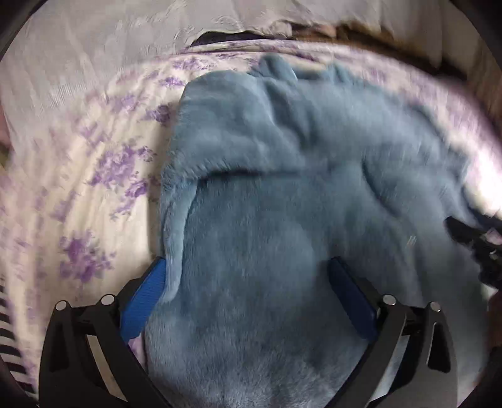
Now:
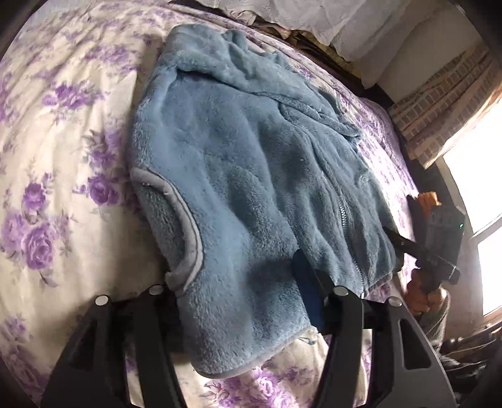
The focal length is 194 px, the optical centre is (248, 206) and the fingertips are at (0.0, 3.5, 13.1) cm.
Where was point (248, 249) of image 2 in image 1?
out of view
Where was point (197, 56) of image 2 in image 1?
[207, 151]
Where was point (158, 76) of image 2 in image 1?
[169, 208]
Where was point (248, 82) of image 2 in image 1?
[304, 158]
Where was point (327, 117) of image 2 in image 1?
[430, 158]
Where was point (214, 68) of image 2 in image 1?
[240, 161]
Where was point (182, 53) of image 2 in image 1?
[184, 156]
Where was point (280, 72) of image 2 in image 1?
[348, 101]
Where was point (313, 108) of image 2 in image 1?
[411, 147]
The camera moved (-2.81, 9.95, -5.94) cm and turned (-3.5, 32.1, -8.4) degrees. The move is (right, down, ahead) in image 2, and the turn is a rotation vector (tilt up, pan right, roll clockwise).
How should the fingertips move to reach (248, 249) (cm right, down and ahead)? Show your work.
Same point in image 1: out of view, so can't triangulate
Estimated depth ~ 10.3 cm
Right of the camera = (x - centre x) * depth / focal length = (248 - 248) * 10.3 / 194 = 0.0 cm
Down from the camera = (y - centre y) * depth / focal length = (249 - 206) * 10.3 / 194 = 2.3 cm
Offset = (right, down, depth) - fingertips = (0.0, 2.3, 10.3) - (0.0, 3.5, 13.1) = (0.0, -1.2, -2.8) cm
Between the fingers? no
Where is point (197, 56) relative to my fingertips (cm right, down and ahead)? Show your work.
Same point in image 1: (207, 151)
Lens distortion: too large to triangulate
Estimated depth ~ 14.7 cm
Right of the camera ~ -5.2 cm
Down from the camera ~ -15.2 cm
Offset = (right, down, depth) - fingertips = (-5.2, -15.2, 14.7) - (0.0, 3.5, 13.1) = (-5.2, -18.7, 1.6) cm
Between the fingers? no
